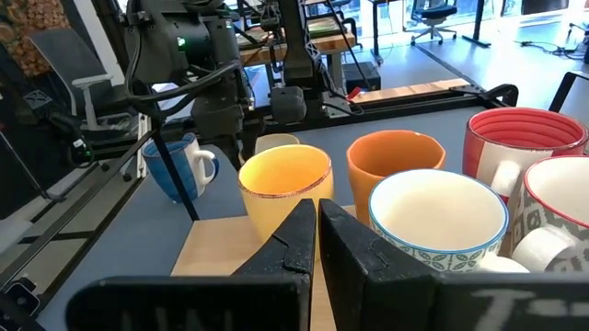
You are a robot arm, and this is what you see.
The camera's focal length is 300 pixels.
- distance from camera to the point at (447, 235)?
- 210 mm
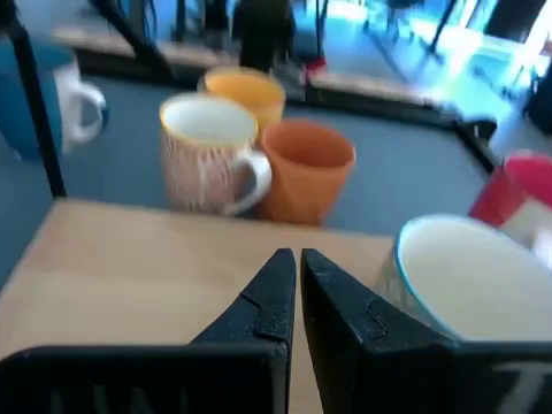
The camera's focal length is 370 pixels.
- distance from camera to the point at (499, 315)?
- 180 mm
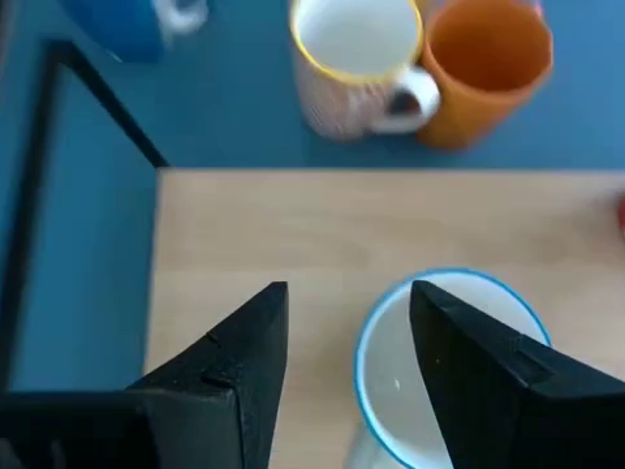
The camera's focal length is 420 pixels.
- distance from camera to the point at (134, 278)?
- 320 mm
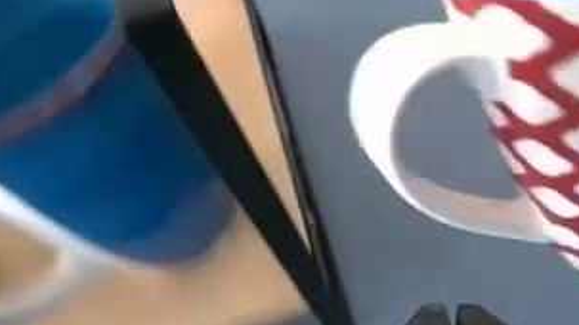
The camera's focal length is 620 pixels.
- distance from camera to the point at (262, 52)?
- 320 mm
